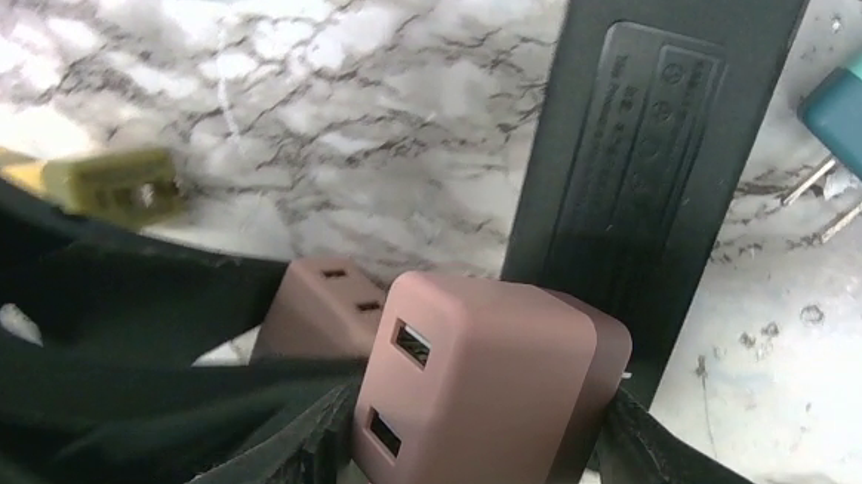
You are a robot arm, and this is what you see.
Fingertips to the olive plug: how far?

Something like 15.6 cm.

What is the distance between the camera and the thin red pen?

This photo doesn't show any thin red pen.

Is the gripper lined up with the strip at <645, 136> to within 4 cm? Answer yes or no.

No

